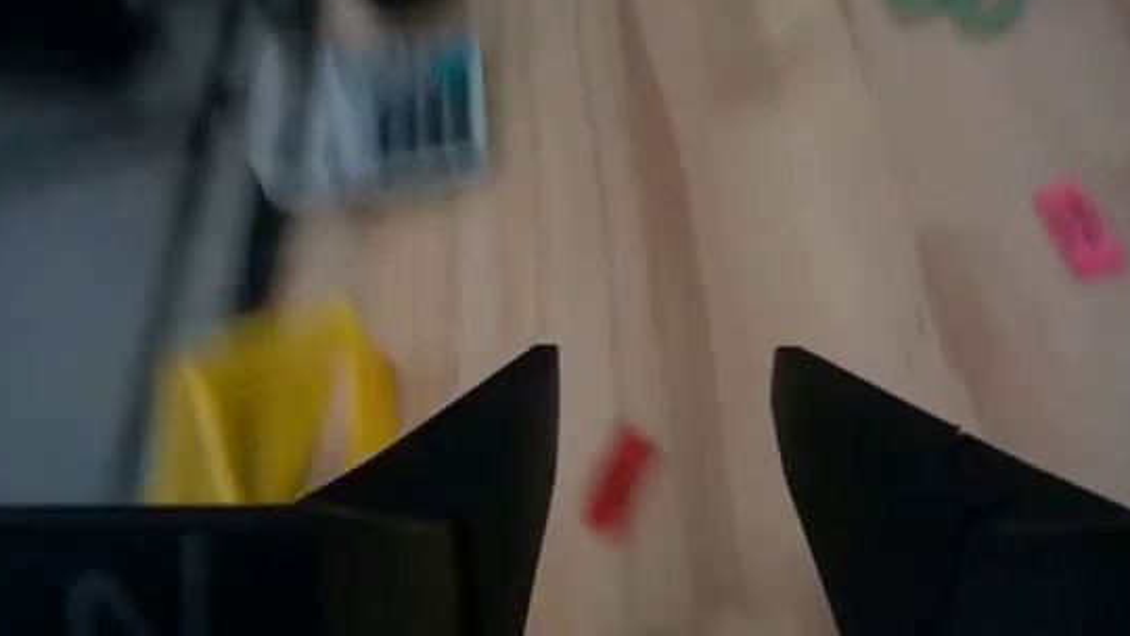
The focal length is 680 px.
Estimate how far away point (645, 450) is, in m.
0.337
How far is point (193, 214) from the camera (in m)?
1.707
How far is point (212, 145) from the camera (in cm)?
179.3
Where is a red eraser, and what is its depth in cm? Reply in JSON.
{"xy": [618, 480], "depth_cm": 33.4}
